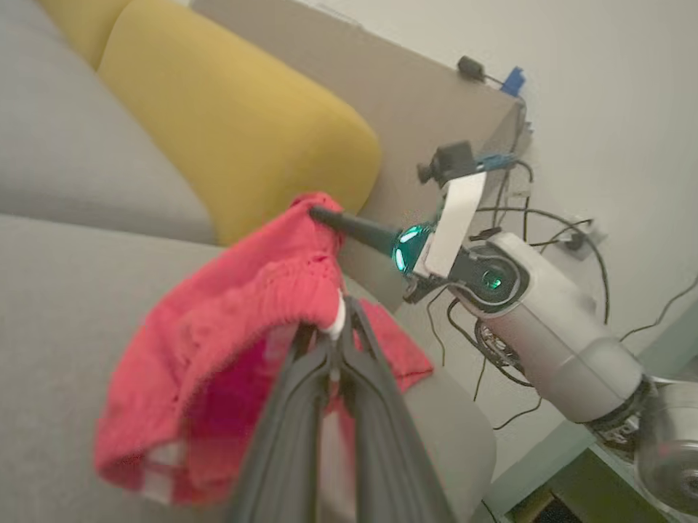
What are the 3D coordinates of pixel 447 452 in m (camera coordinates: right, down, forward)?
(0.138, 0.267, 0.489)

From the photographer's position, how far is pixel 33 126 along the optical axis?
54.0 centimetres

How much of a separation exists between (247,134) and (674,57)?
105.7 centimetres

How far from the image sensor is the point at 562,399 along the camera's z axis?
255mm

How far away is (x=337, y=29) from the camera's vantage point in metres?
1.095

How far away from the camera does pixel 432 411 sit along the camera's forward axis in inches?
21.06

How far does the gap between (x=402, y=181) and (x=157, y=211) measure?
1.911 feet

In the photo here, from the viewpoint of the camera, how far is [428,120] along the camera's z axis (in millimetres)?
911

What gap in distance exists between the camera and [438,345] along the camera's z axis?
3.669 feet

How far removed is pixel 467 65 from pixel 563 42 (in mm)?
396

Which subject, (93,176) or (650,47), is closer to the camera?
(93,176)

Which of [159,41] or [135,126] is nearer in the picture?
[135,126]

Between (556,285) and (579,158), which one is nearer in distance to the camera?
(556,285)

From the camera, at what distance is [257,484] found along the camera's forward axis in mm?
54

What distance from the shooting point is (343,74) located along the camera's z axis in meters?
1.067

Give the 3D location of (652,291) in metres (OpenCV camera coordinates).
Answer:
(0.742, 0.074, 0.878)

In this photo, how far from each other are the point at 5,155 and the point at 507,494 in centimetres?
108.4
